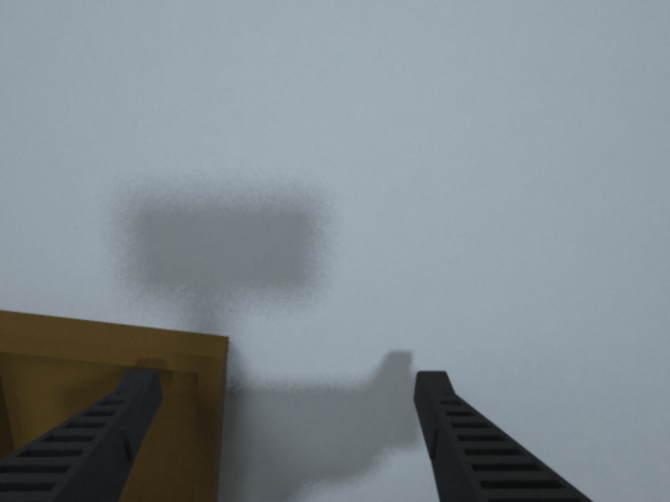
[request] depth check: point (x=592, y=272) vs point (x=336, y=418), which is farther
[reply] point (x=336, y=418)
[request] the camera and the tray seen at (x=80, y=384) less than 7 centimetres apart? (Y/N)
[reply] N
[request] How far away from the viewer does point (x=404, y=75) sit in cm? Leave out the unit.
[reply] 12.2
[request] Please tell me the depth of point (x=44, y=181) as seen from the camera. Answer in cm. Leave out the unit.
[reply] 13.1
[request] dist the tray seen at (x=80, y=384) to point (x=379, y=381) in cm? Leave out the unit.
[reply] 11.7
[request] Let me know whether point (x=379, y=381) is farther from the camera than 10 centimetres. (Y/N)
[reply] Y
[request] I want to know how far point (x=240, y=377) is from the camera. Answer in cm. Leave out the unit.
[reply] 16.4
